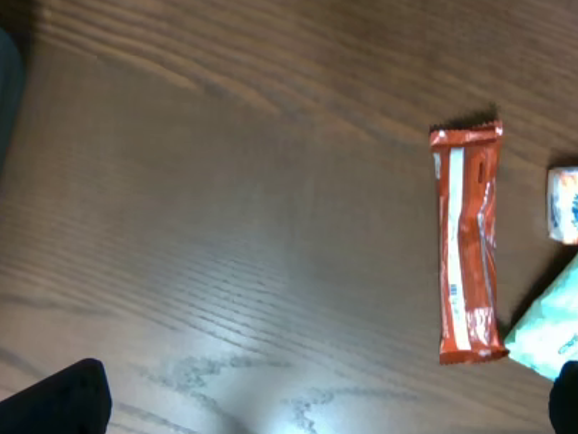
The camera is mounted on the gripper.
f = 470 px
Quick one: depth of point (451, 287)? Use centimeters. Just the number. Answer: 34.5
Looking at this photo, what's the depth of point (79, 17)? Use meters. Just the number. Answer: 0.356
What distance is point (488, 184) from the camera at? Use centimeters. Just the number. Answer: 33.4
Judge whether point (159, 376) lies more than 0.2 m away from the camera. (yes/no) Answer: yes
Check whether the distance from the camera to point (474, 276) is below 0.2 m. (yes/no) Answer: no
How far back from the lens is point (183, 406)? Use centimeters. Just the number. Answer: 37.3
